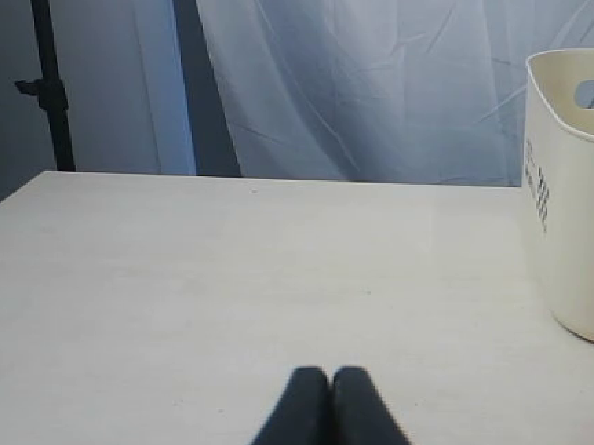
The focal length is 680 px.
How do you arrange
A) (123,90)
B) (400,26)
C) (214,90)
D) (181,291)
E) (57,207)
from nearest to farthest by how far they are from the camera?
1. (181,291)
2. (57,207)
3. (400,26)
4. (214,90)
5. (123,90)

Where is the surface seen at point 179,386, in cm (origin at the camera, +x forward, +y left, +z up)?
(42.7, 7.3, -10.3)

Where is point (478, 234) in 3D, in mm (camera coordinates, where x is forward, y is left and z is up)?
(584, -158, -11)

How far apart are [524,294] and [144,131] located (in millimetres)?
824

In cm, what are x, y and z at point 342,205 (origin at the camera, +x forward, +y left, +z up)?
(64.8, -4.4, 1.6)

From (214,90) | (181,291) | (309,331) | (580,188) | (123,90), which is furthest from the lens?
(123,90)

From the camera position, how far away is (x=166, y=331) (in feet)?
1.574

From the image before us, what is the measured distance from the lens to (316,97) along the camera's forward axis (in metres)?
0.911

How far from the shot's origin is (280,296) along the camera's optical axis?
51.2cm

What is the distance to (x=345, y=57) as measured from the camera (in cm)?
85.1

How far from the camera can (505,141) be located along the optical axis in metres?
0.821

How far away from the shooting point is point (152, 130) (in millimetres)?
1161

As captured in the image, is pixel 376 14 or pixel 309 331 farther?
pixel 376 14

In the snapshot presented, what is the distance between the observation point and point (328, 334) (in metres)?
0.467

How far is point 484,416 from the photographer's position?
1.274 feet

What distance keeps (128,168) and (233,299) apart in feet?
2.501

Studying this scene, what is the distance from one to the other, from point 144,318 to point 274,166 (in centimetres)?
55.0

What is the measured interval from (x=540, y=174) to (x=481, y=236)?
3.97 inches

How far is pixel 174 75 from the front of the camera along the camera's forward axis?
3.498 feet

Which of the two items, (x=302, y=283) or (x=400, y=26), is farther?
(x=400, y=26)

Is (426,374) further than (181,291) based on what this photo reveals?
No

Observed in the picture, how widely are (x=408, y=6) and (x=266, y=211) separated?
1.031 ft

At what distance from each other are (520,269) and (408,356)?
14.6 centimetres
